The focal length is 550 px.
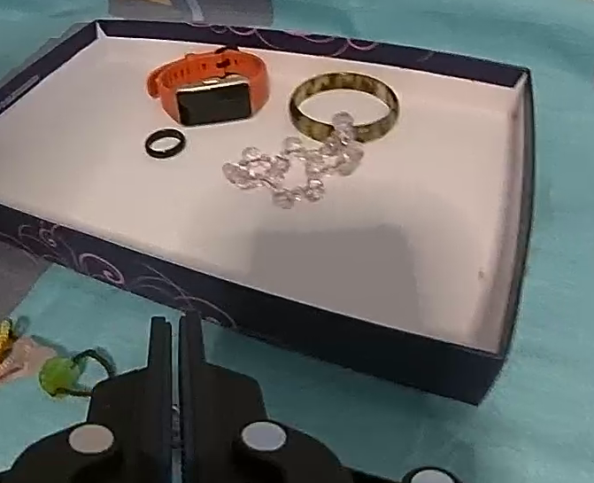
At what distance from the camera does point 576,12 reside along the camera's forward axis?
12.39 inches

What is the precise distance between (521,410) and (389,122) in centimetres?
16.4

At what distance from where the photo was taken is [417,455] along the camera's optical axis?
16.8 cm

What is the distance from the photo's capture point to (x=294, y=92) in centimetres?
29.9

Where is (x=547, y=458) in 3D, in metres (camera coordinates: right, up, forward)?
(0.089, -0.073, 0.161)

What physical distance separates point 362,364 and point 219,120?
0.168 meters

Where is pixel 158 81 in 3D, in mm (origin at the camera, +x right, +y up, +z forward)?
(-79, 93, 299)

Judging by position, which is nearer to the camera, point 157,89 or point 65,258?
point 65,258

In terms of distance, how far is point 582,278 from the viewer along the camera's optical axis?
21.3 cm

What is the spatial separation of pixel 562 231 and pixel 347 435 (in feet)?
0.450

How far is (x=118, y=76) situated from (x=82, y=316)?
19.9cm

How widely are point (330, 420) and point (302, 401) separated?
0.012 metres

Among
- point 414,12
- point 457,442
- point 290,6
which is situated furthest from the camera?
point 290,6

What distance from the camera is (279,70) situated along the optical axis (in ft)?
1.057

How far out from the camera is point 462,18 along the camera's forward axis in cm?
34.8

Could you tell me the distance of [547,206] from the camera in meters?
0.242

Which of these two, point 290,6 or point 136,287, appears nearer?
point 136,287

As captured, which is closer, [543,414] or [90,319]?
[543,414]

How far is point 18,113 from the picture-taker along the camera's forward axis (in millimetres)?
300

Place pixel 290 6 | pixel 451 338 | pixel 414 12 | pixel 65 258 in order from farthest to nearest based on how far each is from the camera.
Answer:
1. pixel 290 6
2. pixel 414 12
3. pixel 65 258
4. pixel 451 338

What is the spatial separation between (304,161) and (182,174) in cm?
6.2

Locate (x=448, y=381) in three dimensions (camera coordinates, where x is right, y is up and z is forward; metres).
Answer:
(0.052, -0.046, 0.173)

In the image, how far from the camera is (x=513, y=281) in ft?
0.605
